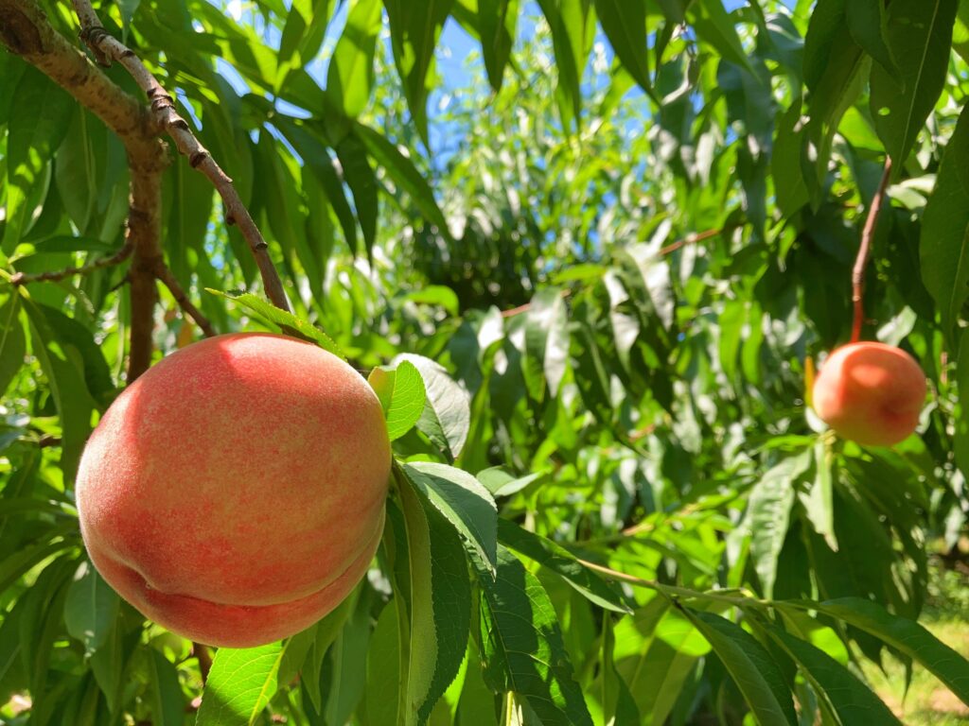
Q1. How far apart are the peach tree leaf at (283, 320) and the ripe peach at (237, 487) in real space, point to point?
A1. Just about 1.8 in.

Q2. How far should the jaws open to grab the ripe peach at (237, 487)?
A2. Best guess: 3.1 in.

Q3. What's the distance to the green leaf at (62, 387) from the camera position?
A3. Estimated at 18.5 in.

